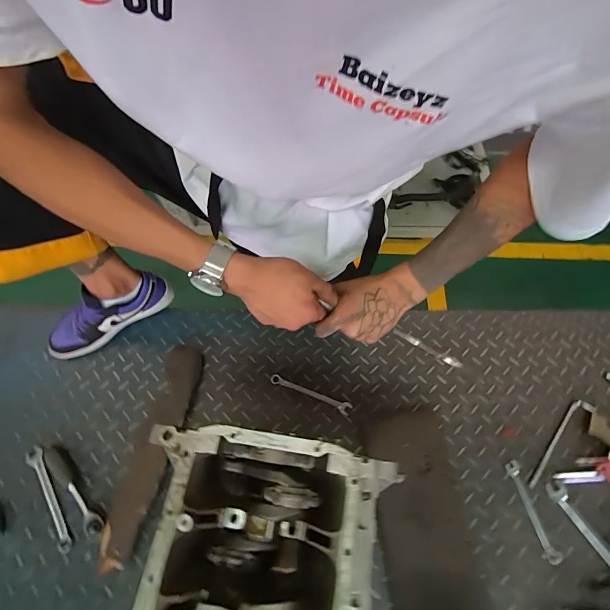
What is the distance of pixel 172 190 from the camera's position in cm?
48.9

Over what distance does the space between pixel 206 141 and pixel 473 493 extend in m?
0.713

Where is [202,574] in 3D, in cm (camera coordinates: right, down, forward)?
(-11.8, 31.3, 42.2)

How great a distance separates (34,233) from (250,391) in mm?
447

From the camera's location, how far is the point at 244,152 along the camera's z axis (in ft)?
0.969

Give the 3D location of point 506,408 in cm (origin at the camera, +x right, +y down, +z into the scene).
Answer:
(41.2, 20.7, 67.7)

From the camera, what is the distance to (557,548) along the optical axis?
58.4 centimetres

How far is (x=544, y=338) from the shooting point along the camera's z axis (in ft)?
2.376

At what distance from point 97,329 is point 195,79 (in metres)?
0.631

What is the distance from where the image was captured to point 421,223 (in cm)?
160.4

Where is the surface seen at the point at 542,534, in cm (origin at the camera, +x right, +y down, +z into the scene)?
(41.7, 39.8, 59.2)

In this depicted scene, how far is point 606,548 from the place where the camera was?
0.572 m

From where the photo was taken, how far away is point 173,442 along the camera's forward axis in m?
0.426

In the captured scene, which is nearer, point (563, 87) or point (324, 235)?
point (563, 87)

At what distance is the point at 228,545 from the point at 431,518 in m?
0.342

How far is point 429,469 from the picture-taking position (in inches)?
24.23

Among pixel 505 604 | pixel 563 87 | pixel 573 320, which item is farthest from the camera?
pixel 573 320

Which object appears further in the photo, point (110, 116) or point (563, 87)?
point (110, 116)

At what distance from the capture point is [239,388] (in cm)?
72.2

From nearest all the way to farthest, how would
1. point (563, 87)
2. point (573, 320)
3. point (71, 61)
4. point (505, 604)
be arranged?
point (563, 87) → point (71, 61) → point (505, 604) → point (573, 320)

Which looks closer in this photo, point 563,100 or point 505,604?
point 563,100

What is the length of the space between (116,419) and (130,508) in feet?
0.536

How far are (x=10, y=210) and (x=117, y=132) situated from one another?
0.171 m
